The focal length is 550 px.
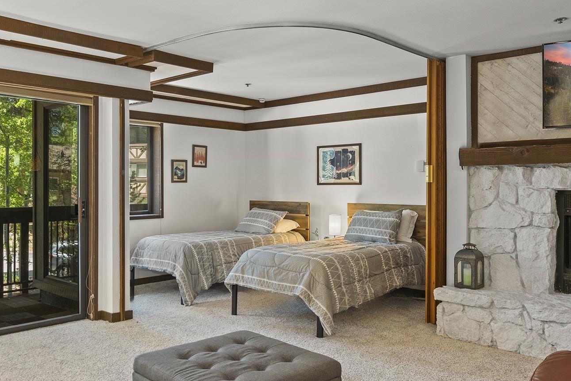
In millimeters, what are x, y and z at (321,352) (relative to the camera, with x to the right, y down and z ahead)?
(265, 1234, 4154)

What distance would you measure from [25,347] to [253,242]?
315 cm

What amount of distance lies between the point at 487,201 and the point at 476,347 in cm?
125

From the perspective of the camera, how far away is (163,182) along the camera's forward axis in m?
7.17

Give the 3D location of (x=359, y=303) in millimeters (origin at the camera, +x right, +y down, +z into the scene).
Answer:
(658, 1029, 4989)

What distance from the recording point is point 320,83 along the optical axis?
6.67 m

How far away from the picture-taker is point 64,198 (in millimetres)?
4891

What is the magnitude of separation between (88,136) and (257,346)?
3.05 metres

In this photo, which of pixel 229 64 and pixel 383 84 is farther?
pixel 383 84

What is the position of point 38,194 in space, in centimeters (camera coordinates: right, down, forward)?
(-217, 4, 470)

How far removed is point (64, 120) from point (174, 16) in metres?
1.72

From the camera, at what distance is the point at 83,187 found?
5001 mm

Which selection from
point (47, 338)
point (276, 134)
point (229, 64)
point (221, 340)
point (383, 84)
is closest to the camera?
point (221, 340)

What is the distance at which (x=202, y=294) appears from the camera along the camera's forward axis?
6.37 meters

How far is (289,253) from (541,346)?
7.05 ft

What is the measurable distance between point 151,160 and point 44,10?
3631 millimetres

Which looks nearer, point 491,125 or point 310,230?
point 491,125

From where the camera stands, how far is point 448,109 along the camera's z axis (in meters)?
5.04

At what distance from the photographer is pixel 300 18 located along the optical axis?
12.9 feet

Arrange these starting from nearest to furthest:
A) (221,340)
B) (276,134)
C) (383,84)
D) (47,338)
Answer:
(221,340)
(47,338)
(383,84)
(276,134)

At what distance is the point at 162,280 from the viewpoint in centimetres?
704

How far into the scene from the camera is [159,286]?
6.75 meters

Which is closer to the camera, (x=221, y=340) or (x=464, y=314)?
(x=221, y=340)
